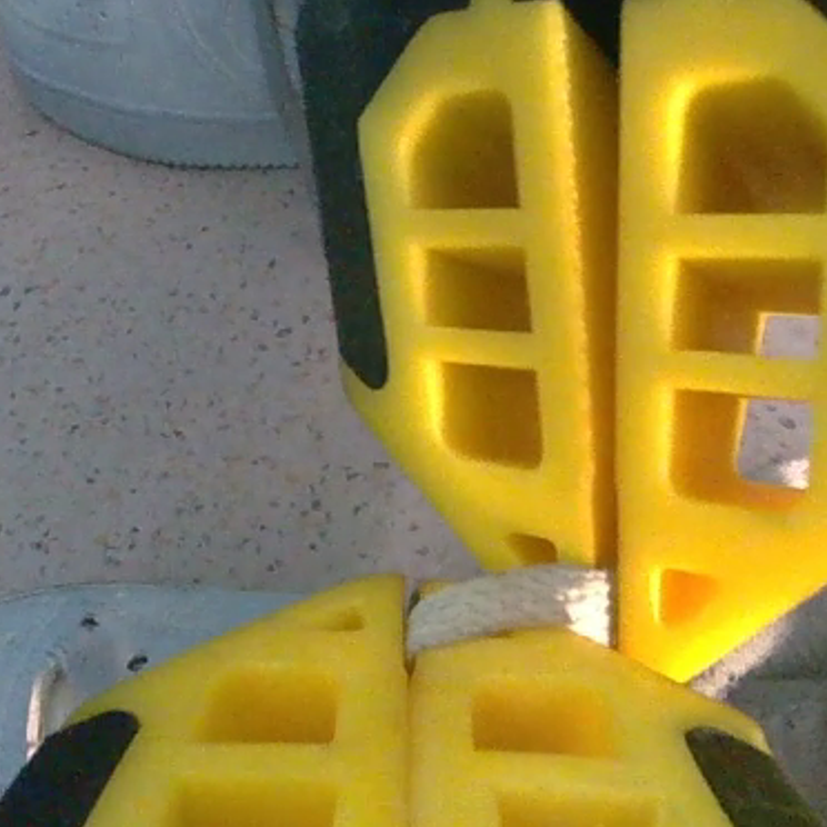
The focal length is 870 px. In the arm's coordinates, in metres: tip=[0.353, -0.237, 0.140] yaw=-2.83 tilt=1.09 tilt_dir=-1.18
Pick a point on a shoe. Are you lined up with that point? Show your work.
Shoe: pixel (145, 25)
Going straight down, the gripper lands at: (502, 782)
Offset right in the picture ≈ -0.097 m
Offset up in the picture ≈ 0.206 m
Picture right, in the arm's axes = (cos(yaw), sin(yaw)) = (cos(-2.83), sin(-2.83)) = (-0.952, -0.307)
Picture up, in the arm's axes = (-sin(yaw), cos(yaw)) = (0.307, -0.952)
Move = offset right × picture right + offset up × picture up = -0.097 × (-0.952, -0.307) + 0.206 × (0.307, -0.952) = (0.156, -0.166) m
Target = tip + move = (0.353, -0.237) + (0.156, -0.166) = (0.509, -0.403) m
Distance to move = √(0.156² + (-0.166)²) = 0.228 m
Lined up (within 0.02 m)? 0.228 ≥ 0.02, so no
